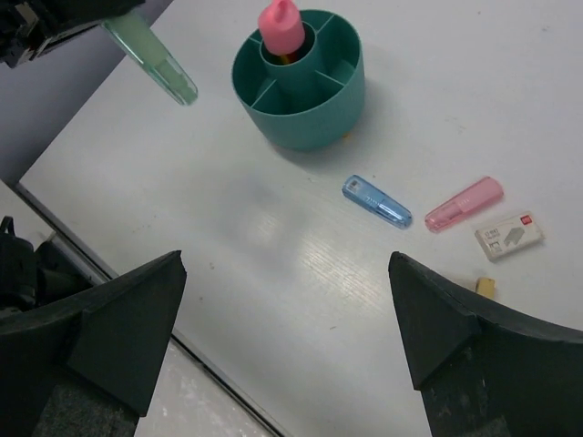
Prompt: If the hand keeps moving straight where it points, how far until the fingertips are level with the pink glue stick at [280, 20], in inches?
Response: 11.0

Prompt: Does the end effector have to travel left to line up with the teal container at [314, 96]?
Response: no

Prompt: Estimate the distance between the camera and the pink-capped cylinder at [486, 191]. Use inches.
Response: 14.7

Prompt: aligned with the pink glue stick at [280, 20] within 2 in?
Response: yes

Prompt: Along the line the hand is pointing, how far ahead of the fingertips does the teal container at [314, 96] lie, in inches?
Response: 11.2

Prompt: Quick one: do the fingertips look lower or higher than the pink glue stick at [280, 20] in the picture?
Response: lower

